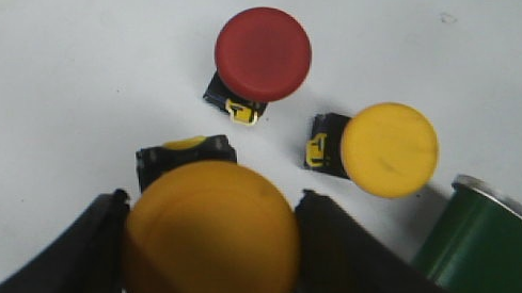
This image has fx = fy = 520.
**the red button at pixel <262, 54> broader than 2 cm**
Yes.

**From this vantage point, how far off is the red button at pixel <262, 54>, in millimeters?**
205 mm.

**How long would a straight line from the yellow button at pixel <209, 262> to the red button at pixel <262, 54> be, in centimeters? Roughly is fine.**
11 cm.

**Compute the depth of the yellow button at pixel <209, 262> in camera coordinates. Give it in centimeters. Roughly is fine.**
11 cm.

